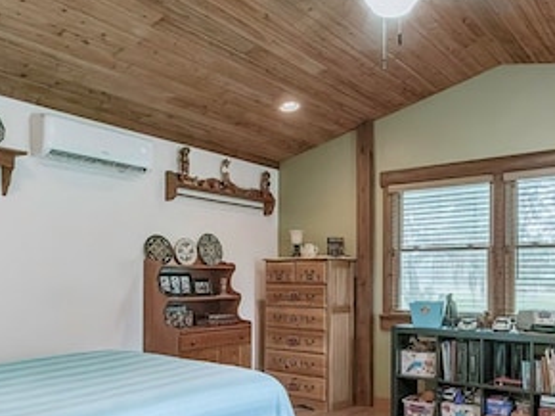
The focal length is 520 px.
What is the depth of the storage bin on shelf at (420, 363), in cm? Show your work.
Endpoints: (399, 363), (437, 363)
Real size ≈ 30.4 cm
Size in pixels = 437 - 399 = 38 px
Depth = focal length * real size / size in pixels = 520 * 30.4 / 38 = 416.0 cm
